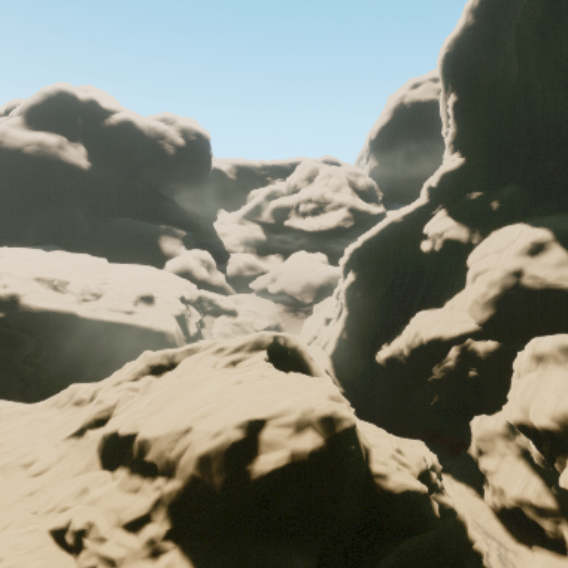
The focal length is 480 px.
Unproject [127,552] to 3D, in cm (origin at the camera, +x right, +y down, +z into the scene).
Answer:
(-409, 712, 1230)

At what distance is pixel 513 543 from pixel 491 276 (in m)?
17.7

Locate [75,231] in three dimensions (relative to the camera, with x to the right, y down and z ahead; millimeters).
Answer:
(-30813, -7266, 75487)

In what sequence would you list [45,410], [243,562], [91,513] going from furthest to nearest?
[45,410]
[91,513]
[243,562]

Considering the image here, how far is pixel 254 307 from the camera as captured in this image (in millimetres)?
68169

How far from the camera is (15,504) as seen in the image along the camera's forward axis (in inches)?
616

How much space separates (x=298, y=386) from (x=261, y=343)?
5934 mm

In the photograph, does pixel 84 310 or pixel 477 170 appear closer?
pixel 477 170

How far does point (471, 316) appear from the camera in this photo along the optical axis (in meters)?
33.8

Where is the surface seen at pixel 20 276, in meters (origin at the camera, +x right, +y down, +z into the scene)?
(-25.26, -0.36, 48.80)

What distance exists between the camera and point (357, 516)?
11488 mm

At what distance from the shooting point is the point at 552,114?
133 ft

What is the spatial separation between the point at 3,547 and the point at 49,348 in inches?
1373

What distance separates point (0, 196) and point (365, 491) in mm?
79054

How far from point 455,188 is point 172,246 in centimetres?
4768

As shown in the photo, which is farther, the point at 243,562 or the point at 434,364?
the point at 434,364

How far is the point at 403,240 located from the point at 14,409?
1334 inches

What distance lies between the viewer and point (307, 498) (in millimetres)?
11355

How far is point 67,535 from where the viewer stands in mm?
13610

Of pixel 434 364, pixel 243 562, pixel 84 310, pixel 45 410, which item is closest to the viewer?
pixel 243 562

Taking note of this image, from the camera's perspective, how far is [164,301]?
5368cm

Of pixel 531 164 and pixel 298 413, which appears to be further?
pixel 531 164

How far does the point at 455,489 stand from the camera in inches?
1178
